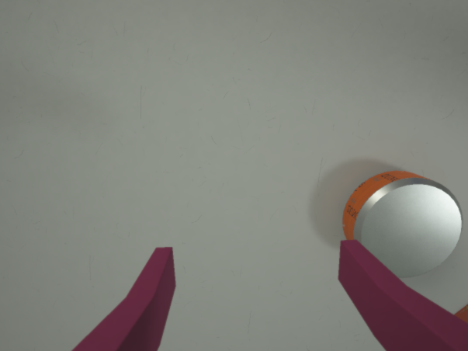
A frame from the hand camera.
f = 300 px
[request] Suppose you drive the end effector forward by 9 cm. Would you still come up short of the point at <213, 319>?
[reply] Yes.
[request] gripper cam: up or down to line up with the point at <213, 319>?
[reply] Go down.
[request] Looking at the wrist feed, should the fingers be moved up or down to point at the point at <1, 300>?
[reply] Go down to aim at the point at <1, 300>.
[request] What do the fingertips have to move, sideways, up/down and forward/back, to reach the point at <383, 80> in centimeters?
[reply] 11.5 cm right, 7.7 cm up and 14.6 cm forward to reach the point at <383, 80>.
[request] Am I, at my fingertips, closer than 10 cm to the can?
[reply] No.
